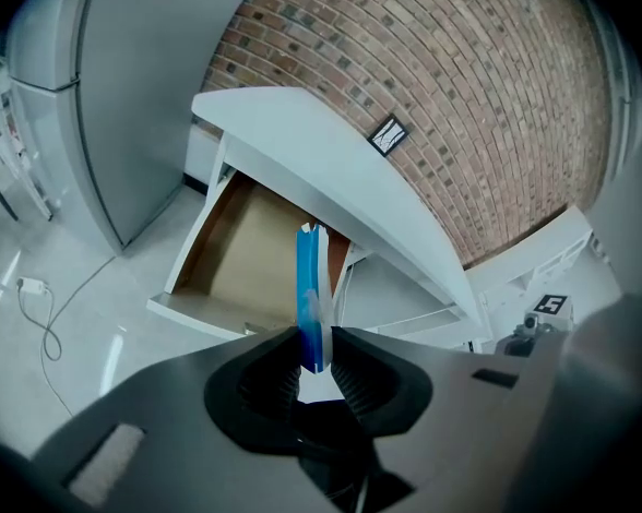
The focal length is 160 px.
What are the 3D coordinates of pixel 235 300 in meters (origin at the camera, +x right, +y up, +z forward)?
(-0.184, -0.098, 0.328)

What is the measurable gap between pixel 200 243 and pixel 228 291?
119 mm

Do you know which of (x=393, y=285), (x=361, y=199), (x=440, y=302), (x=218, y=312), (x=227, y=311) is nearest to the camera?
(x=361, y=199)

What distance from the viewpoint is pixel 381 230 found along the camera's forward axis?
210 millimetres

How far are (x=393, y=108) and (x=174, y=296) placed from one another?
2.859ft

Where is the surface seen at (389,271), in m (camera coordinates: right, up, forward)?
(0.376, -0.083, 0.879)

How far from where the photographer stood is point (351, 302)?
102.5cm

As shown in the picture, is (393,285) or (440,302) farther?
(393,285)

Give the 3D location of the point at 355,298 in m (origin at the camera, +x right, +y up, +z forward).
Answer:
(0.214, -0.263, 1.011)

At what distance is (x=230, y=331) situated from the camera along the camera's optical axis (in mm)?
192

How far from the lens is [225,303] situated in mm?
309

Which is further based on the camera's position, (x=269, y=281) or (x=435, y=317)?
(x=435, y=317)

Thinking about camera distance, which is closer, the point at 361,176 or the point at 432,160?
the point at 361,176

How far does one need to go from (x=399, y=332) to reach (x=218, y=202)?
1.176 m

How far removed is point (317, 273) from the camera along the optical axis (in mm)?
103

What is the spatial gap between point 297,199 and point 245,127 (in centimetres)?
12.2

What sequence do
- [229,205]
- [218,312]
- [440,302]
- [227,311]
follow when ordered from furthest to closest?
[440,302] > [229,205] > [227,311] > [218,312]

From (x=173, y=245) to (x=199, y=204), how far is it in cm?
27.7

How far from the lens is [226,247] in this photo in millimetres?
326

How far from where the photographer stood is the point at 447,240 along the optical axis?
32.40 inches

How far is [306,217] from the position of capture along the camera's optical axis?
1.405 ft

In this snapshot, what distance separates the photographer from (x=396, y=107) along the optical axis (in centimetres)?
47.8

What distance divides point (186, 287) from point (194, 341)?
47.0cm
